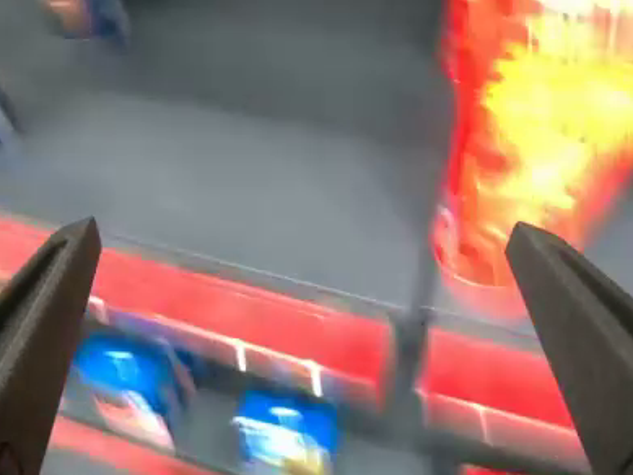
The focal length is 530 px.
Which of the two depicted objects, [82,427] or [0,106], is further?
[82,427]

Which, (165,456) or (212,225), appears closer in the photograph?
(212,225)

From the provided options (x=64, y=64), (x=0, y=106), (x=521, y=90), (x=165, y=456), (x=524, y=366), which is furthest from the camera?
(x=165, y=456)

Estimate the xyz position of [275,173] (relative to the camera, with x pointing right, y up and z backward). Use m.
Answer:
(-0.029, 0.044, -0.367)

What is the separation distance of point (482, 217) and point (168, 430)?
0.508 meters

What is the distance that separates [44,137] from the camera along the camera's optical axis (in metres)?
0.387

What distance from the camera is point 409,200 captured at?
1.149ft

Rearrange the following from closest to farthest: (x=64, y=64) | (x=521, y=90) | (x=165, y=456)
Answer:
(x=521, y=90) < (x=64, y=64) < (x=165, y=456)

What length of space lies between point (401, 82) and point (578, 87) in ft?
0.733

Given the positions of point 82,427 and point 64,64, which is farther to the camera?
point 82,427

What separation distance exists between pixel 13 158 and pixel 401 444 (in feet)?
1.778

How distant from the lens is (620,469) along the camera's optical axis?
0.086 m

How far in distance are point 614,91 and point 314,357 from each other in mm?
200

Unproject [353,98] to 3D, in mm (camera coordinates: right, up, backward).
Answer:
(28, 109, -425)

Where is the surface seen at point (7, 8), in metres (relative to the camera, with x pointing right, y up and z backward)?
(-0.325, 0.241, -0.534)

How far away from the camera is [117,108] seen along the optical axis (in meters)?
0.415

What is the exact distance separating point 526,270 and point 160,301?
0.256 meters

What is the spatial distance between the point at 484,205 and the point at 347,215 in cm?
8.9

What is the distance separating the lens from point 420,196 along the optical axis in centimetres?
35.3

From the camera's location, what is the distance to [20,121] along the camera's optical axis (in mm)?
400

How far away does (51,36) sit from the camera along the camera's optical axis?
1.617ft

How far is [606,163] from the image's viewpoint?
25.0 cm

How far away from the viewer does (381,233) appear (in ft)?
1.091
